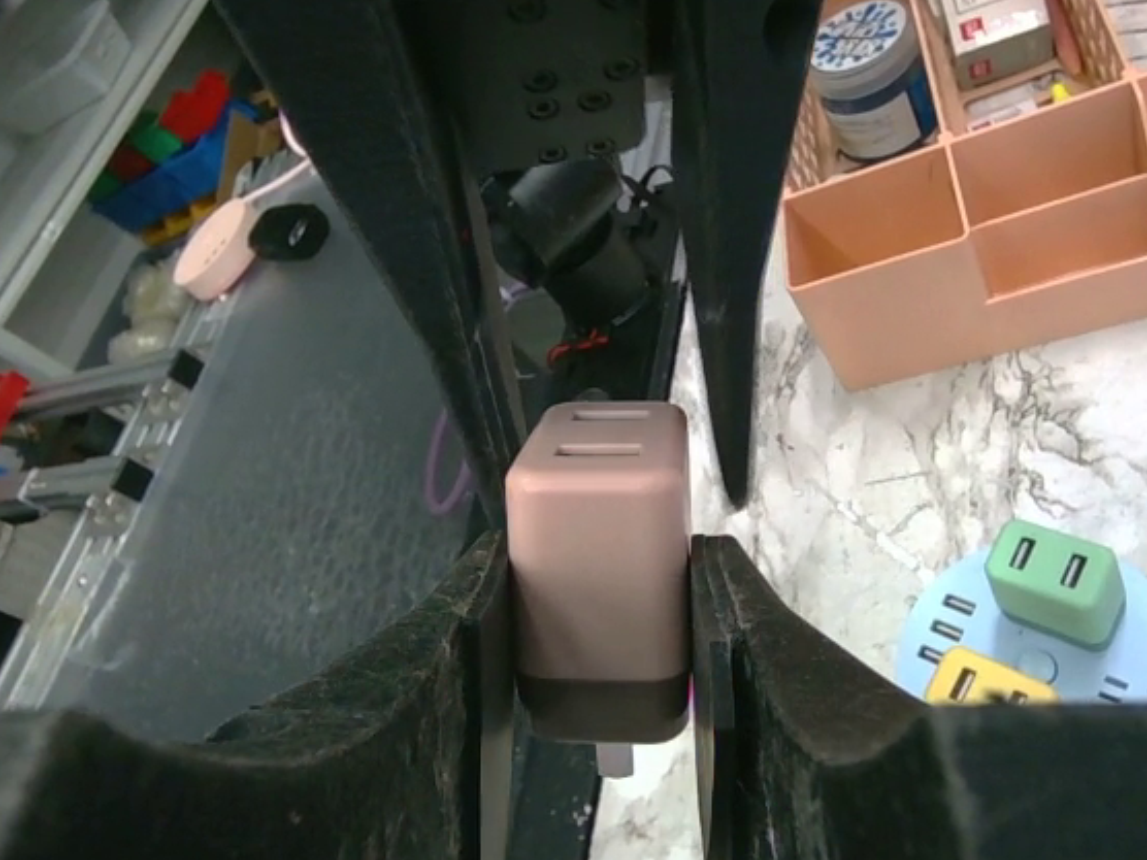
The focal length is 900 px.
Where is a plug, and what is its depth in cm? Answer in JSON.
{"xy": [1055, 580], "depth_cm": 30.6}
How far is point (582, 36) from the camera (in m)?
0.151
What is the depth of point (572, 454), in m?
0.133
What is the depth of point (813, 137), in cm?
54.8
